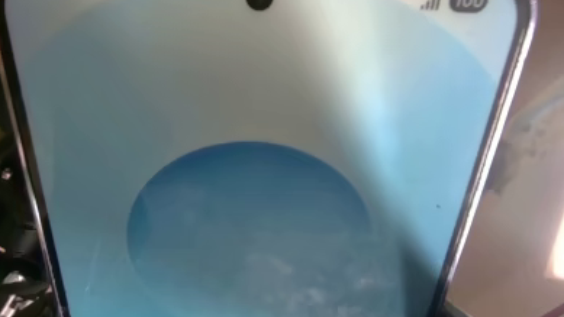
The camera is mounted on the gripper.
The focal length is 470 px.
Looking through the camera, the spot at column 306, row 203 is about 7.4 cm away.
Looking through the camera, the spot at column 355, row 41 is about 6.2 cm away.
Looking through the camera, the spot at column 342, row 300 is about 8.3 cm away.
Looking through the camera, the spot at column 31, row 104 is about 6.4 cm away.
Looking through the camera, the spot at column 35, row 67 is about 6.1 cm away.
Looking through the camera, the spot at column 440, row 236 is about 7.7 cm away.
